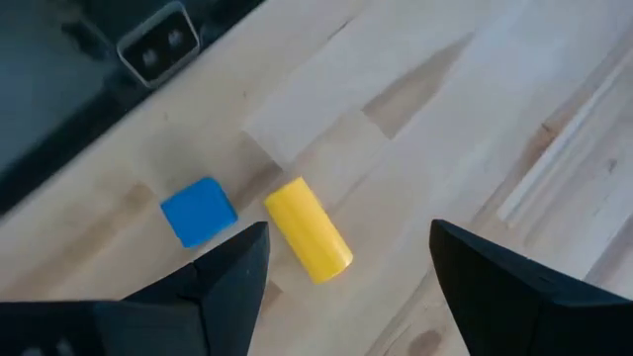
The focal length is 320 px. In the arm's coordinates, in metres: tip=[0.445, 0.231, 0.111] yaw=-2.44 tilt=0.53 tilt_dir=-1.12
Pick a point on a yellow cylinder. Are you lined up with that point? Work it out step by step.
Yellow cylinder: pixel (317, 243)
Where the gripper would land: (320, 232)
Gap right in the picture: about -0.001 m
Gap up in the picture: about -0.007 m
Picture right, in the arm's axes = (cos(yaw), sin(yaw)) = (cos(-2.44), sin(-2.44)) = (-0.764, -0.645)
Picture up, in the arm's axes = (-sin(yaw), cos(yaw)) = (0.645, -0.764)
Move = gap right * picture right + gap up * picture up = -0.001 * (-0.764, -0.645) + (-0.007) * (0.645, -0.764) = (-0.004, 0.006) m
Goal = tip + move = (0.445, 0.231) + (-0.004, 0.006) = (0.441, 0.237) m
Length of the move = sqrt((-0.004)^2 + 0.006^2) = 0.007 m
Lined up (within 0.02 m)? 0.007 < 0.02, so yes
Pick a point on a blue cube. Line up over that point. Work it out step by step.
Blue cube: pixel (199, 211)
Where the gripper would land: (320, 232)
Gap right in the picture: about -0.068 m
Gap up in the picture: about 0.011 m
Picture right, in the arm's axes = (cos(yaw), sin(yaw)) = (cos(-2.44), sin(-2.44)) = (-0.764, -0.645)
Picture up, in the arm's axes = (-sin(yaw), cos(yaw)) = (0.645, -0.764)
Move = gap right * picture right + gap up * picture up = -0.068 * (-0.764, -0.645) + 0.011 * (0.645, -0.764) = (0.059, 0.035) m
Goal = tip + move = (0.445, 0.231) + (0.059, 0.035) = (0.504, 0.266) m
Length of the move = sqrt(0.059^2 + 0.035^2) = 0.069 m
Lined up already (within 0.02 m)? 0.069 >= 0.02, so no
